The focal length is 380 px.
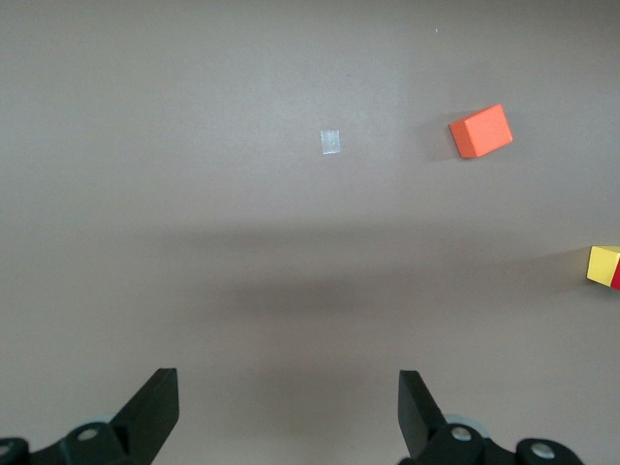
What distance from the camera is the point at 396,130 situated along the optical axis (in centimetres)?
50.6

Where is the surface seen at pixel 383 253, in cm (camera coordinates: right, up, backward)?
(10.1, -2.4, -54.0)

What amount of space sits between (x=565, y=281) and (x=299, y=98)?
18.69 inches

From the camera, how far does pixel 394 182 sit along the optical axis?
1.706 ft

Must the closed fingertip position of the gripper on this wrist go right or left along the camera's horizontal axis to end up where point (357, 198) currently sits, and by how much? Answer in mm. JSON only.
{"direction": "right", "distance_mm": 73}

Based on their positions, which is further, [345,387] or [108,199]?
[345,387]

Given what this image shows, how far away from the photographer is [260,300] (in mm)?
546

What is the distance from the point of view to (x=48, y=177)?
0.498m

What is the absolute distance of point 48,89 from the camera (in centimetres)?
47.6

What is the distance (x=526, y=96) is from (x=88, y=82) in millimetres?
577

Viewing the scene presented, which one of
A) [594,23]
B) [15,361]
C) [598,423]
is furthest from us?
[598,423]

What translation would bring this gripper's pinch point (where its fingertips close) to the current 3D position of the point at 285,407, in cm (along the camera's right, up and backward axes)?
(-3.3, -20.5, -42.1)

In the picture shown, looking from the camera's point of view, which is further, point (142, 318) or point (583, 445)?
point (583, 445)

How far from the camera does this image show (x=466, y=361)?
0.581m

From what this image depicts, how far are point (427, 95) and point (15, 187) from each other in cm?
56.4

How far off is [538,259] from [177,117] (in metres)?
0.549

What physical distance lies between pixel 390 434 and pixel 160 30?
0.673 metres

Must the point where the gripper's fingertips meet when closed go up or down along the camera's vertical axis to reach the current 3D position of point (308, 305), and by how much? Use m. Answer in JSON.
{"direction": "down", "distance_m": 0.039}

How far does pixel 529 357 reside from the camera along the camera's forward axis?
58.5 cm

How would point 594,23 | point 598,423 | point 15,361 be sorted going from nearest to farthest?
1. point 594,23
2. point 15,361
3. point 598,423

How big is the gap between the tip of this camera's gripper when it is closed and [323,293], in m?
0.385

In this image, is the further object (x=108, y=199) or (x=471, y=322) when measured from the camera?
(x=471, y=322)

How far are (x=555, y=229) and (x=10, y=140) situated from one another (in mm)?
761

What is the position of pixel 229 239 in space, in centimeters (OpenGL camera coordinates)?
(-11.7, -0.4, -52.6)

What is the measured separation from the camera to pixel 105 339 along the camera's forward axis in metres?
0.548

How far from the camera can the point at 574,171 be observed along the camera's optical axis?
0.528 metres

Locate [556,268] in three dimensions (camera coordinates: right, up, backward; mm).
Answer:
(364, -48, -557)
